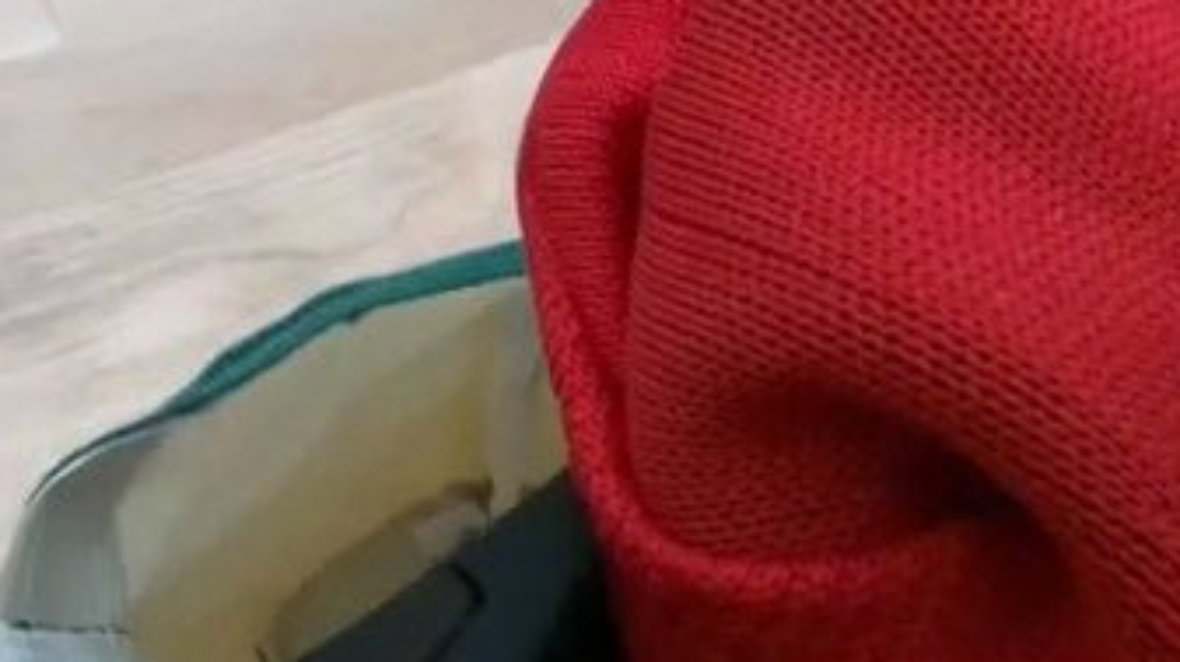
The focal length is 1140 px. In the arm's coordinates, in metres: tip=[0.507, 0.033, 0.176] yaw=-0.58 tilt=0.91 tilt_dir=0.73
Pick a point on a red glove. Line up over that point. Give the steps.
Red glove: pixel (929, 313)
Where the gripper would land: (831, 449)
Offset right in the picture ≈ -0.013 m (measured in the arm's xy plane; from this camera angle, the point appears right of the landing spot)
Offset up in the picture ≈ -0.009 m (measured in the arm's xy plane; from this camera angle, the point appears above the landing spot)
Picture right, in the arm's axes = (cos(yaw), sin(yaw)) = (cos(-0.58), sin(-0.58)) = (0.836, -0.548)
Picture up, in the arm's axes = (-sin(yaw), cos(yaw)) = (0.548, 0.836)
Move = offset right * picture right + offset up * picture up = -0.013 * (0.836, -0.548) + (-0.009) * (0.548, 0.836) = (-0.016, 0.000) m
Target = tip + move = (0.507, 0.033) + (-0.016, 0.000) = (0.491, 0.033) m
Length of the move = sqrt((-0.016)^2 + 0.000^2) = 0.016 m
Lined up before the move (within 0.02 m)? 0.016 < 0.02, so yes
